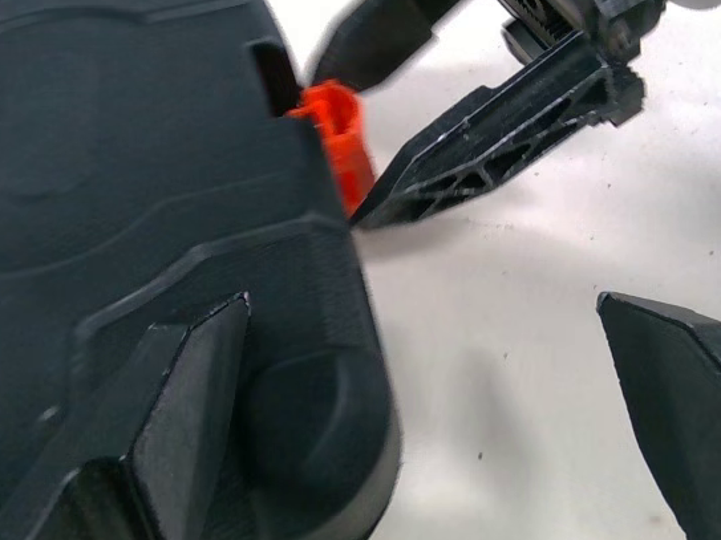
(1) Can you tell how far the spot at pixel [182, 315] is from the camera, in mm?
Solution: Somewhere near 86 millimeters.
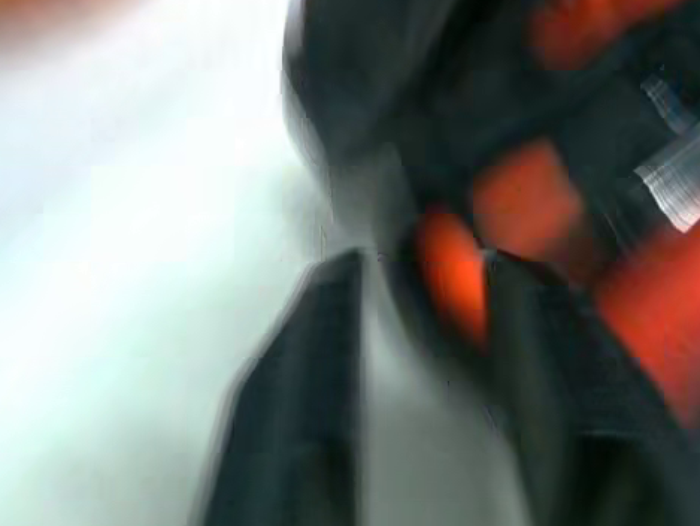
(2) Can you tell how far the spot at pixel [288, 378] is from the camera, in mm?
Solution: Somewhere near 67 millimeters.
